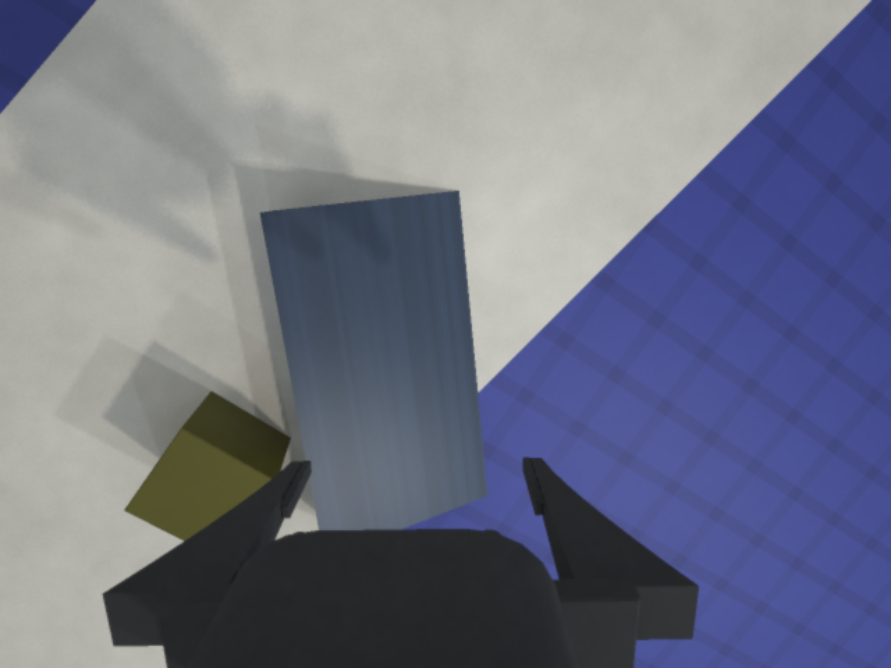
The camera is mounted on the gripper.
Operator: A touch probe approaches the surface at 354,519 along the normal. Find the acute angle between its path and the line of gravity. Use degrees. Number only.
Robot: 20
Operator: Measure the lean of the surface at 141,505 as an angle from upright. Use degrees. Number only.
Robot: 90
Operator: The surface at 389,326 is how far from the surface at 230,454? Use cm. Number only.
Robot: 8
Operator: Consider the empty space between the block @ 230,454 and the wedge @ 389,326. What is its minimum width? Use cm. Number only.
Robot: 1
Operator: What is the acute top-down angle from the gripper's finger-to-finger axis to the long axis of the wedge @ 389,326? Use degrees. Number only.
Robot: 85
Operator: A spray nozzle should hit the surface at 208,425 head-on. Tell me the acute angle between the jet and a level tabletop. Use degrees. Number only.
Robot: 0
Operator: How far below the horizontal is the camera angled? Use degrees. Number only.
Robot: 74
